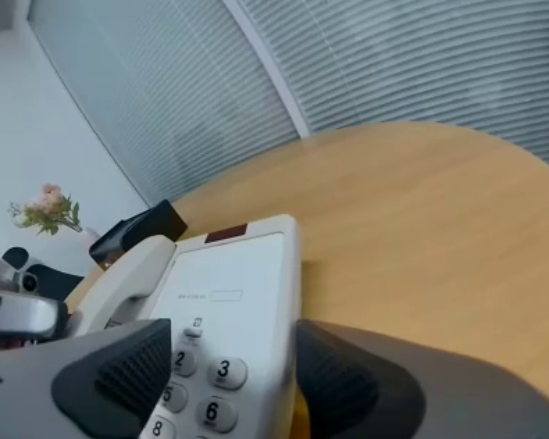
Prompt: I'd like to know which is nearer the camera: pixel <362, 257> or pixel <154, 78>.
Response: Pixel <362, 257>.

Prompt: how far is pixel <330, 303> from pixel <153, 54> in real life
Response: ~37.8in.

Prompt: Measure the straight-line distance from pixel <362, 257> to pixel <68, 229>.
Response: ~56.8in.

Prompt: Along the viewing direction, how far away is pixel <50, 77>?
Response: ~26.7in.

